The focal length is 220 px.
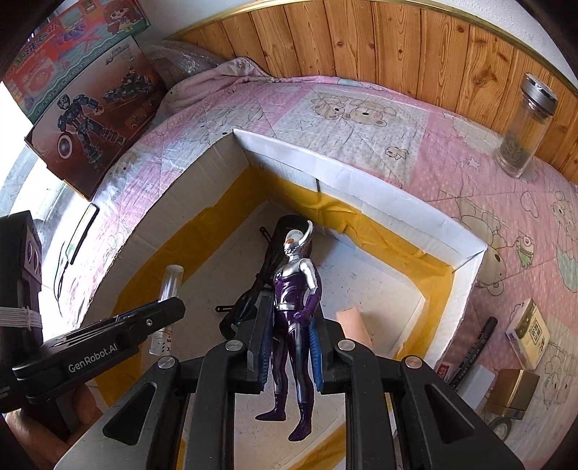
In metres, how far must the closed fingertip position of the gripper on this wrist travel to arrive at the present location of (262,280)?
0.089

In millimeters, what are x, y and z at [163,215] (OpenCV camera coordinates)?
(-108, -25, 169)

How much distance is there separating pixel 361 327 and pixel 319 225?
0.369ft

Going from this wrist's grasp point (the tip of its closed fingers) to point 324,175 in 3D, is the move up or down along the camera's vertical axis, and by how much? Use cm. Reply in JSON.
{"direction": "up", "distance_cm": 8.5}

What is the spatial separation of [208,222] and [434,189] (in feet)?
0.913

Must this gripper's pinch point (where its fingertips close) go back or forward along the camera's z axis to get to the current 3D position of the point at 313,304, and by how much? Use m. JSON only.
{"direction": "back", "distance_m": 0.026}

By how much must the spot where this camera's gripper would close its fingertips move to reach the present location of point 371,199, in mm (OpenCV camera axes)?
(53, -66, 7)

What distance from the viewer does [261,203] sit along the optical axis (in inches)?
10.58

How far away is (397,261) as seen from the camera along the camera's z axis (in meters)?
0.180

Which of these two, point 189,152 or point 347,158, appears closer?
point 347,158

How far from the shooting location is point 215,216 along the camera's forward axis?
0.718 feet

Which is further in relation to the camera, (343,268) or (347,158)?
(347,158)

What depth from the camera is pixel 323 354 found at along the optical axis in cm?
7.3

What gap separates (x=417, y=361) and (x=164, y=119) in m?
0.718

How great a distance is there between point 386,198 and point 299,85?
1.454 ft

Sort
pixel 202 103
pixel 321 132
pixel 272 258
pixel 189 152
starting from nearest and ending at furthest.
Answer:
pixel 272 258 → pixel 321 132 → pixel 189 152 → pixel 202 103

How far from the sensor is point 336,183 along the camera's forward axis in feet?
0.486

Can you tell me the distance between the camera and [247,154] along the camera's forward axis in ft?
0.661

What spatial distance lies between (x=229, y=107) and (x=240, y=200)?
0.344m

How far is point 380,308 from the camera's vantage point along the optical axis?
20.0 cm

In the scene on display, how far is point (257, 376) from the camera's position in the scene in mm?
66

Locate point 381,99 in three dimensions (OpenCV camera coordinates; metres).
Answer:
(0.179, -0.281, 0.337)

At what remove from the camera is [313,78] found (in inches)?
16.03

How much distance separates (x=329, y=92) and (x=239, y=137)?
0.321m

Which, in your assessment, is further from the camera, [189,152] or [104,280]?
[189,152]

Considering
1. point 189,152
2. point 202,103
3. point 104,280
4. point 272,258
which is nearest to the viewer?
point 104,280

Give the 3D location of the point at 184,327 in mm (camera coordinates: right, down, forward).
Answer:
(-127, 100, 235)
